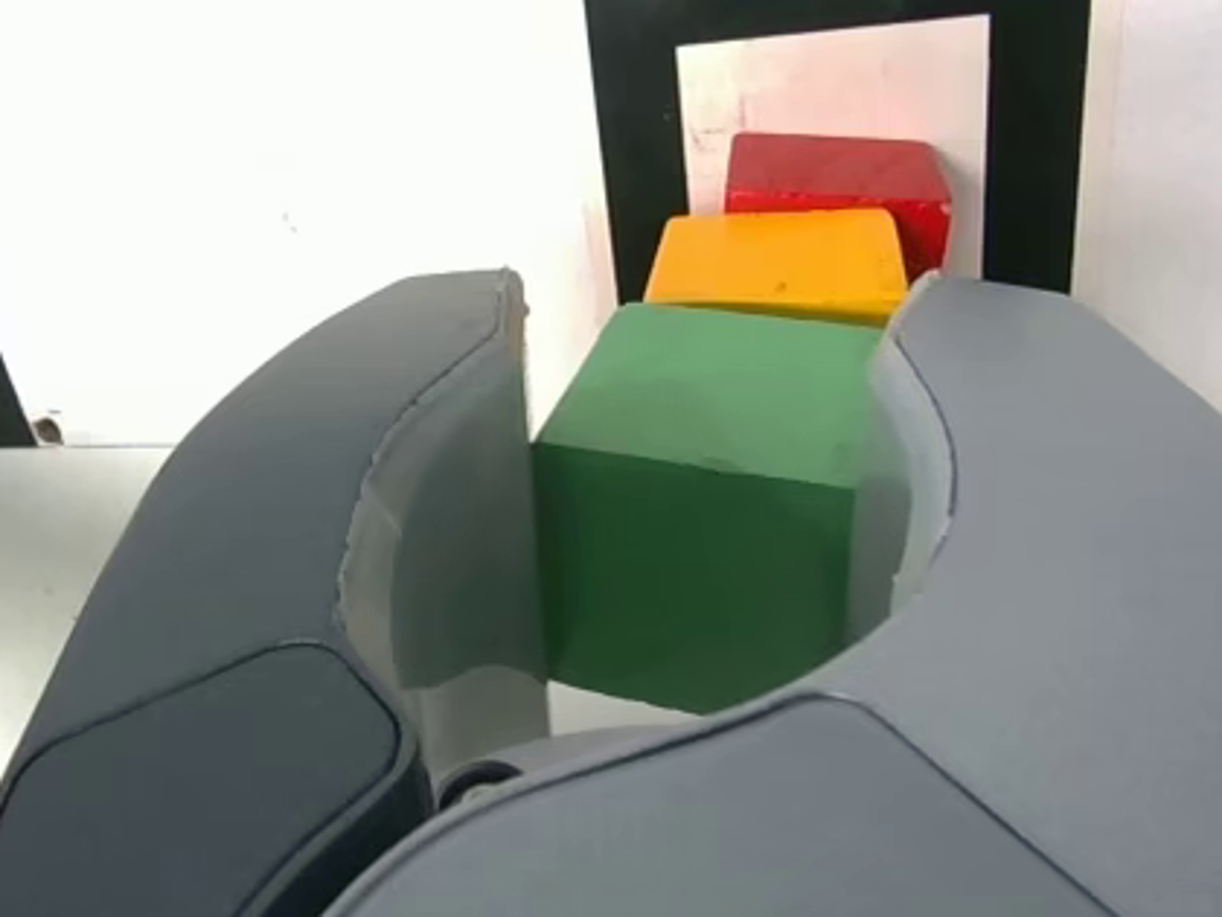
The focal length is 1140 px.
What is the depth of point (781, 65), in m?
0.232
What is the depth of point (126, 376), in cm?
30.2
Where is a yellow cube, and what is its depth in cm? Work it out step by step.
Position in the image: (827, 266)
Endpoints: (663, 244), (903, 269)
Size in the image = √((903 − 663)² + (269 − 244)²) = 241 px
Actual size ≈ 4.0 cm
Depth = focal length × actual size / size in the image = 1140 × 4.0 / 241 = 18.9 cm
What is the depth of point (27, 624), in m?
0.354
